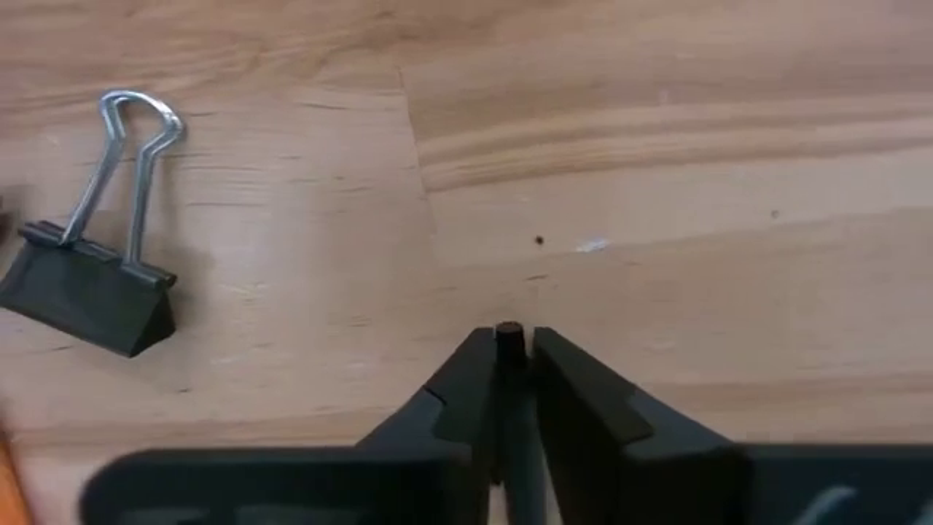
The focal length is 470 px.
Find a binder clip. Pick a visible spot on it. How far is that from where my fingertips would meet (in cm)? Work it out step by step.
Where the fingertips would meet: pixel (521, 344), depth ≈ 10.9 cm
Binder clip: pixel (92, 277), depth ≈ 10.4 cm
Ahead = object depth − fingertip depth = 10.4 − 10.9 = -0.5 cm
Right of the fingertips ≈ -9.6 cm
Down from the fingertips ≈ -1.5 cm
Distance = √(ahead² + right² + down²) = √((-0.5)² + (-9.6)² + (-1.5)²) = 9.7 cm
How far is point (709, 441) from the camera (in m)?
0.058
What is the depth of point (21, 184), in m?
0.110
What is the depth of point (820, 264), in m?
0.100
